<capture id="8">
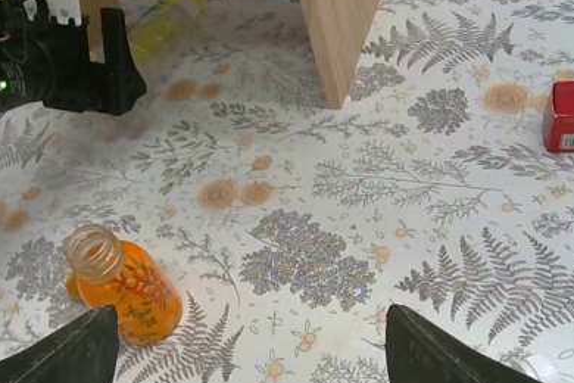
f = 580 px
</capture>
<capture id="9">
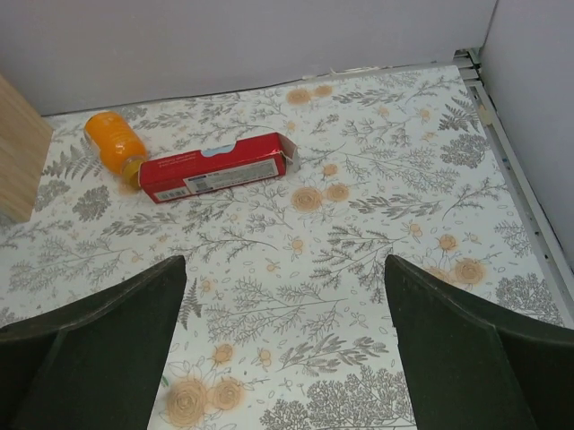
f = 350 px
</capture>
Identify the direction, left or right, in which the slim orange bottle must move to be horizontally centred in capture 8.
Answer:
Right
